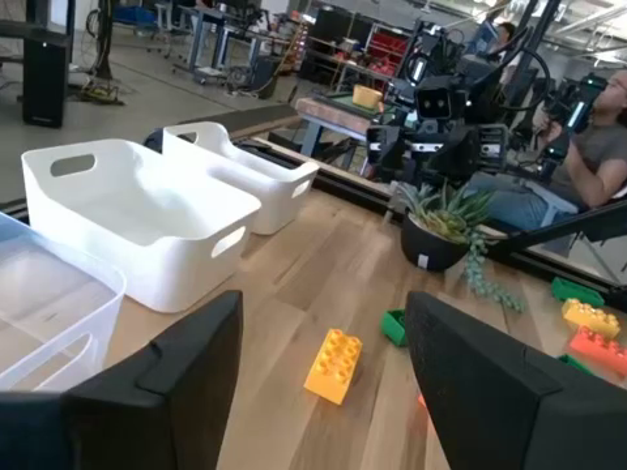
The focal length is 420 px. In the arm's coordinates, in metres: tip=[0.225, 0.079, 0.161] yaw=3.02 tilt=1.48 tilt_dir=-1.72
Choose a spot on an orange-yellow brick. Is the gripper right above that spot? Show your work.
Orange-yellow brick: pixel (335, 364)
Where the gripper would land: below the picture
Offset right in the picture ≈ 0.067 m
Offset up in the picture ≈ 0.169 m
Picture right, in the arm's axes = (cos(yaw), sin(yaw)) = (cos(3.02), sin(3.02)) = (-0.993, 0.121)
Picture up, in the arm's axes = (-sin(yaw), cos(yaw)) = (-0.121, -0.993)
Move = offset right * picture right + offset up * picture up = 0.067 * (-0.993, 0.121) + 0.169 * (-0.121, -0.993) = (-0.087, -0.160) m
New position = tip + move = (0.225, 0.079) + (-0.087, -0.160) = (0.138, -0.081) m
Distance to move = sqrt((-0.087)^2 + (-0.160)^2) = 0.182 m
Lined up (within 0.02 m)? 0.182 >= 0.02, so no
